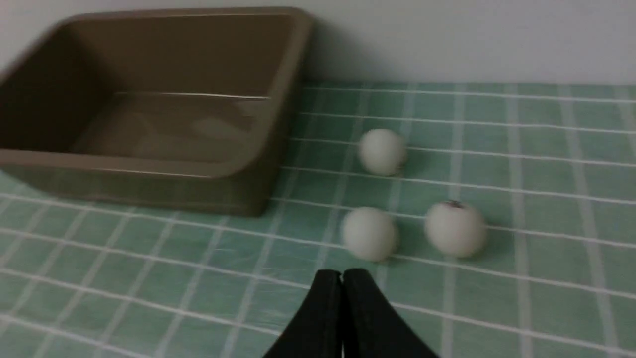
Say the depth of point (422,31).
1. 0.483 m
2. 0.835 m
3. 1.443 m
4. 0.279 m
1
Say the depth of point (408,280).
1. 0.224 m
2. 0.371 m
2
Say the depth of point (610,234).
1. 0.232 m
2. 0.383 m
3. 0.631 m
2
